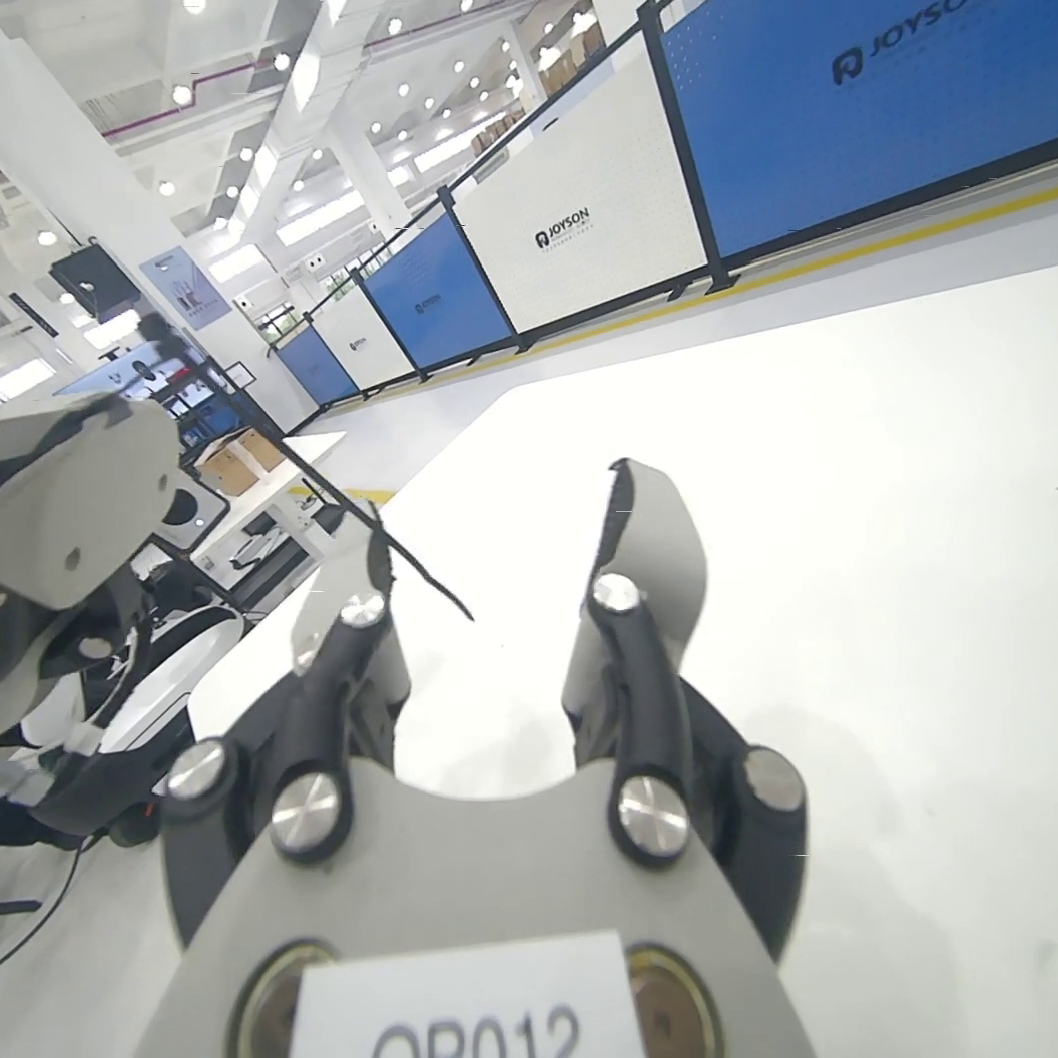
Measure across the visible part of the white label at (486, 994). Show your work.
True span ≈ 3.3 cm
Edge pixels: (298, 994), (630, 994)
Span in pixels = 630 − 298 = 332 px
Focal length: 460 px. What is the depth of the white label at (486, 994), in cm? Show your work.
Distance from the camera = focal length × true span / span in pixels = 460 × 3.3 / 332 = 4.6 cm
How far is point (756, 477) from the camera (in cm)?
29.6
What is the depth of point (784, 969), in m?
0.135
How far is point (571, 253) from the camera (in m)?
2.475
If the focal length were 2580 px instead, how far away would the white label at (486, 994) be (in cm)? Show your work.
Distance from the camera = focal length × true span / span in pixels = 2580 × 3.3 / 332 = 25.6 cm
